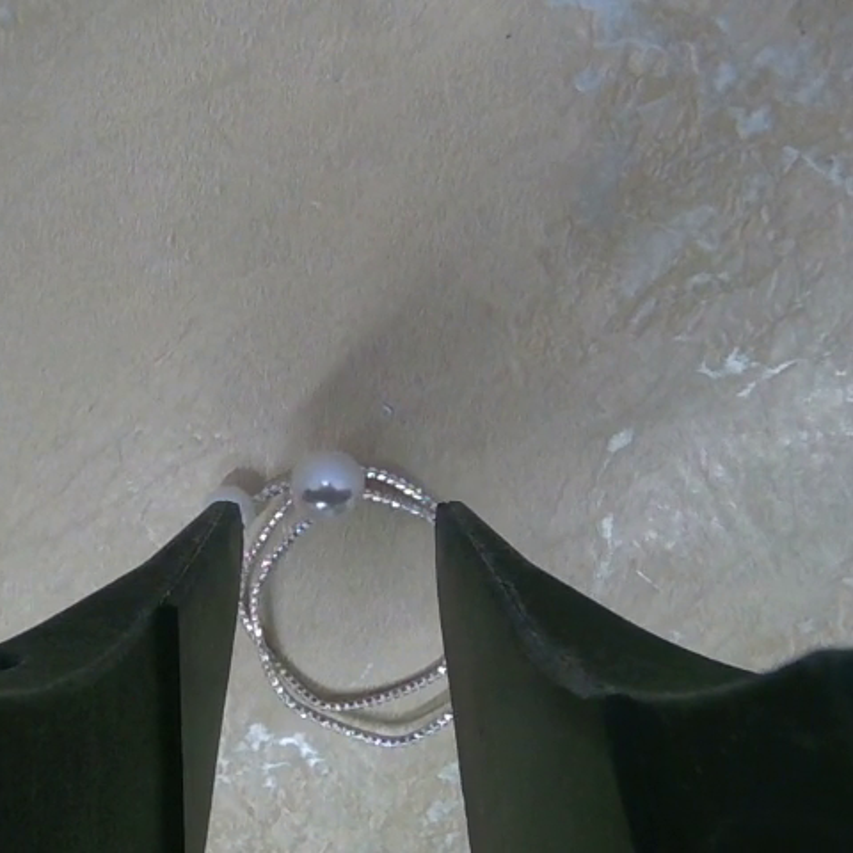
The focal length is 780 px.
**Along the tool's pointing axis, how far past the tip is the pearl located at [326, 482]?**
approx. 17 mm

